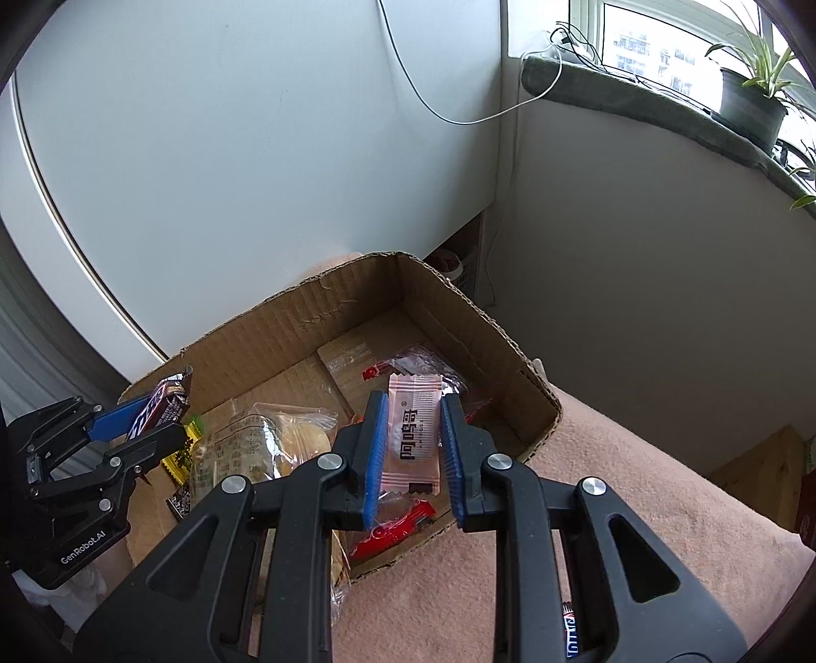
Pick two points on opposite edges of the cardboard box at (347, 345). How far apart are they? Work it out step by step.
Real size ≈ 11.4 cm
Edge pixels: (340, 422), (356, 259)
Size in the image = √((356 - 340)² + (422 - 259)²) = 164 px
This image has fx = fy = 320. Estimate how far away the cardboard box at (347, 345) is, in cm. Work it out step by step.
Depth = focal length · real size / size in the image = 320 · 11.4 / 164 = 22.2 cm
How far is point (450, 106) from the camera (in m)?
0.365
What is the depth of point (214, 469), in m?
0.119
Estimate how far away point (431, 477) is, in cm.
11.3
